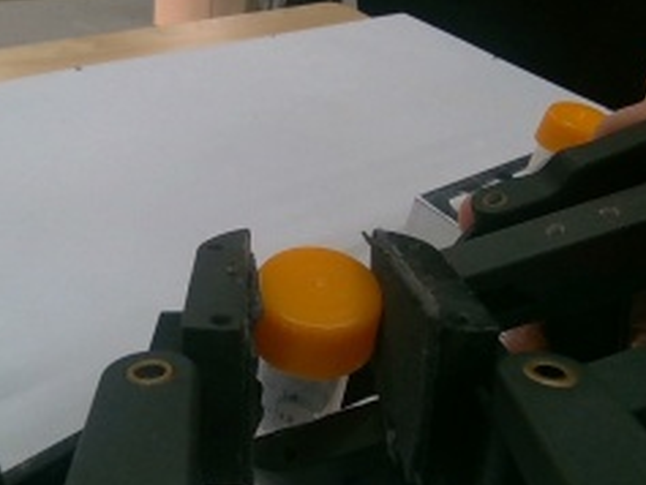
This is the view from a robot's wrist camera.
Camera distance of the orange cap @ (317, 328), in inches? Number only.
3.5
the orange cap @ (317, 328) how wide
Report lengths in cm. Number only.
1.8
